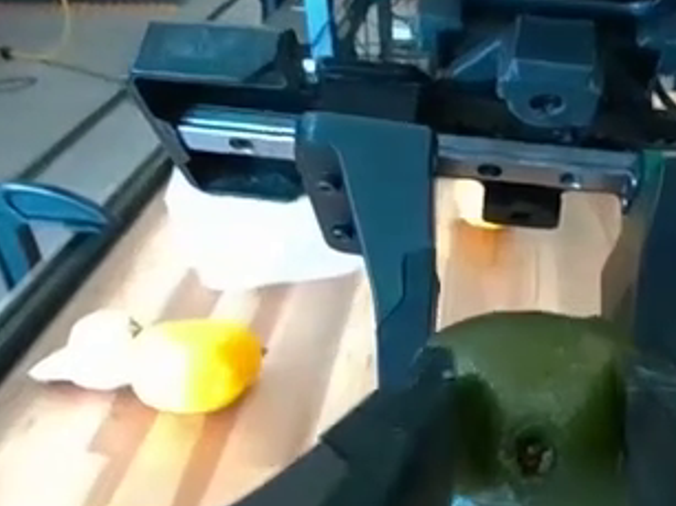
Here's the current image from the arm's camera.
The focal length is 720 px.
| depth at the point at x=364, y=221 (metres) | 0.150 |
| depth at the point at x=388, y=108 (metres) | 0.154 |
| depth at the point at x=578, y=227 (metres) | 0.514 |
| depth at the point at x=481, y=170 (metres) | 0.167 |
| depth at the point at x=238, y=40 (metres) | 0.161 |
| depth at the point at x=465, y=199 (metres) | 0.526 |
